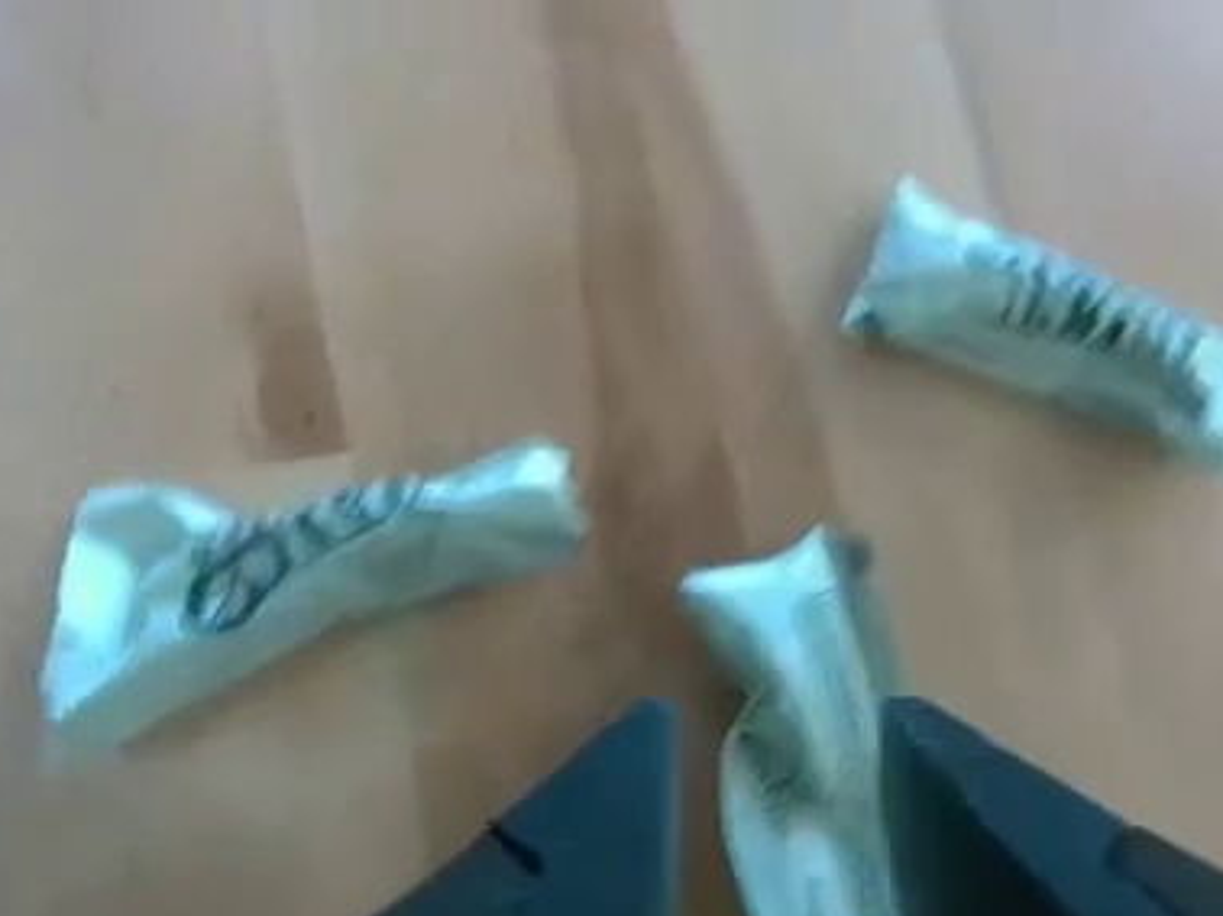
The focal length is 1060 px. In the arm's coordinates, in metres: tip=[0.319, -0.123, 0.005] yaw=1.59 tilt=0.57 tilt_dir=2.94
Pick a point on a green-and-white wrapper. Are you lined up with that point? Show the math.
Green-and-white wrapper: at (784, 610)
Where the gripper would land: (792, 757)
Error right in the image ≈ -0.001 m
Error up in the image ≈ 0.016 m
Image right, in the arm's axes = (cos(yaw), sin(yaw)) = (cos(1.59), sin(1.59)) = (-0.019, 1.000)
Image up, in the arm's axes = (-sin(yaw), cos(yaw)) = (-1.000, -0.019)
Move = error right · image right + error up · image up = -0.001 · (-0.019, 1.000) + 0.016 · (-1.000, -0.019) = (-0.016, -0.001) m
New position = tip + move = (0.319, -0.123) + (-0.016, -0.001) = (0.303, -0.124) m
Distance to move = √((-0.016)² + (-0.001)²) = 0.016 m
Lined up (within 0.02 m)? 0.016 < 0.02, so yes
